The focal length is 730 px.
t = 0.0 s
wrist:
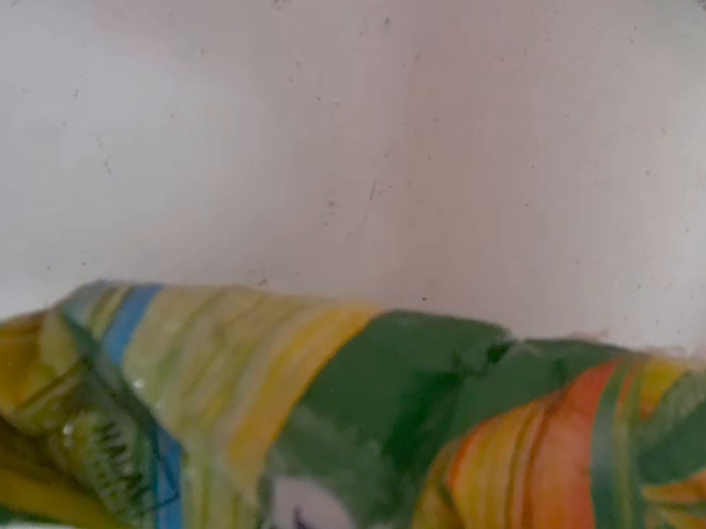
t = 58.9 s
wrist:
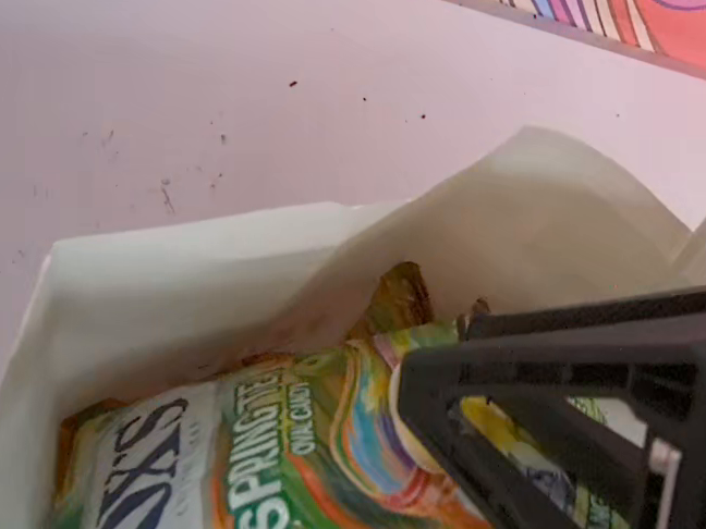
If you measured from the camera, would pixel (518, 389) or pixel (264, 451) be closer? Pixel (518, 389).
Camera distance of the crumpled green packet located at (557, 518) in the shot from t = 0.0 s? 0.068 metres.
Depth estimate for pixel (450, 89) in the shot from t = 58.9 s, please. 0.564 metres.
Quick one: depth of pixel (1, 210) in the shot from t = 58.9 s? 0.438 metres.
